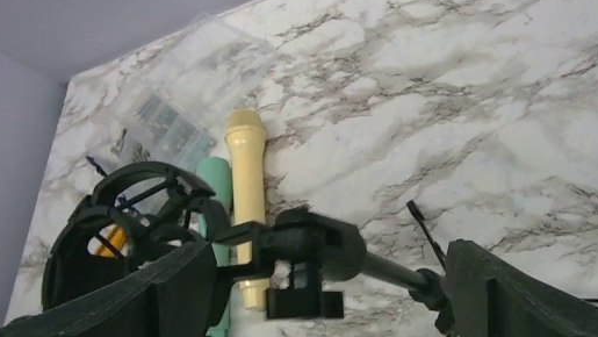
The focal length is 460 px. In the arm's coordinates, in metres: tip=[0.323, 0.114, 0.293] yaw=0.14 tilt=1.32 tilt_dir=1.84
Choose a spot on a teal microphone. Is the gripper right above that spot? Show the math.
Teal microphone: at (211, 169)
Where the gripper would land: (329, 252)
Offset right in the picture ≈ -0.289 m
Offset up in the picture ≈ 0.199 m
Picture right, in the arm's axes = (cos(yaw), sin(yaw)) = (cos(0.14), sin(0.14)) = (0.990, 0.140)
Picture up, in the arm's axes = (-sin(yaw), cos(yaw)) = (-0.140, 0.990)
Move = offset right * picture right + offset up * picture up = -0.289 * (0.990, 0.140) + 0.199 * (-0.140, 0.990) = (-0.314, 0.157) m
New position = tip + move = (0.323, 0.114) + (-0.314, 0.157) = (0.009, 0.271) m
Length of the move = sqrt((-0.314)^2 + 0.157^2) = 0.351 m
Lined up (within 0.02 m)? 0.351 >= 0.02, so no
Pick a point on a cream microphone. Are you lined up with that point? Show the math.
Cream microphone: at (245, 131)
Where the gripper would land: (329, 252)
Offset right in the picture ≈ -0.242 m
Offset up in the picture ≈ 0.236 m
Picture right, in the arm's axes = (cos(yaw), sin(yaw)) = (cos(0.14), sin(0.14)) = (0.990, 0.140)
Picture up, in the arm's axes = (-sin(yaw), cos(yaw)) = (-0.140, 0.990)
Move = offset right * picture right + offset up * picture up = -0.242 * (0.990, 0.140) + 0.236 * (-0.140, 0.990) = (-0.273, 0.200) m
New position = tip + move = (0.323, 0.114) + (-0.273, 0.200) = (0.050, 0.314) m
Length of the move = sqrt((-0.273)^2 + 0.200^2) = 0.338 m
Lined up (within 0.02 m)? 0.338 >= 0.02, so no
